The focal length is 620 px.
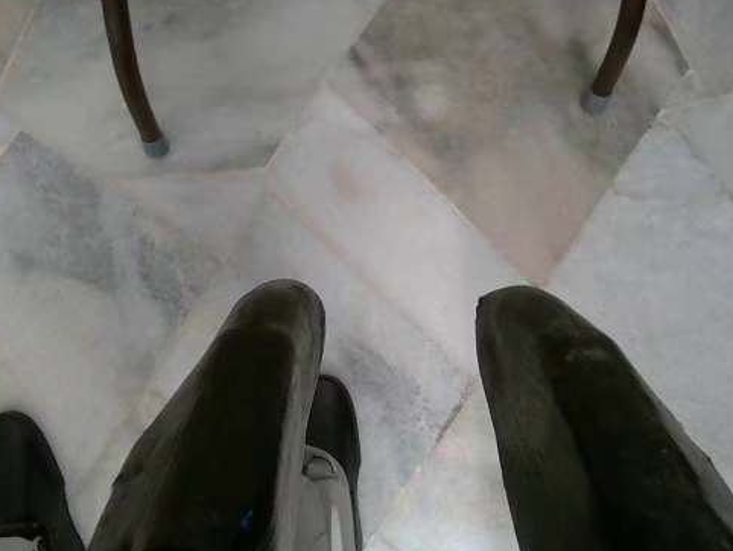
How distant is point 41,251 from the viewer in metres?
0.636

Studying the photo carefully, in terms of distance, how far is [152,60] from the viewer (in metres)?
0.651

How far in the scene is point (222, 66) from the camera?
25.65 inches

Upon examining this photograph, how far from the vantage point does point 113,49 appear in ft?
1.694

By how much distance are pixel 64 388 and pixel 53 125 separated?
0.281 metres

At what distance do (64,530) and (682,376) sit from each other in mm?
642

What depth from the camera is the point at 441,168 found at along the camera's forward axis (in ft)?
2.121

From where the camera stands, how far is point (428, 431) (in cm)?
62.9

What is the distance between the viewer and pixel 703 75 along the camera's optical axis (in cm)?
65.9

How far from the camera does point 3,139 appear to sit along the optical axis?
2.110 feet

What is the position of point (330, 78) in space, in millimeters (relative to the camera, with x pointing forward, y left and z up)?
(652, 40, 211)

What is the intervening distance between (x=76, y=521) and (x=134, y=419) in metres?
0.120

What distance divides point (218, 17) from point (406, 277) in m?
0.348

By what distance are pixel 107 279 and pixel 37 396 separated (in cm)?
14.1

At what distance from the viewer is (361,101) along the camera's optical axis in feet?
2.134

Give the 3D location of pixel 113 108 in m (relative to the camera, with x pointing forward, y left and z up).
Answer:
(0.646, 0.273, 0.180)

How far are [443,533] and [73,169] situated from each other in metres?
0.541

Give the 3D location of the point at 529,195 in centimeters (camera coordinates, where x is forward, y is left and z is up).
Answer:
(64.6, -17.0, 8.4)
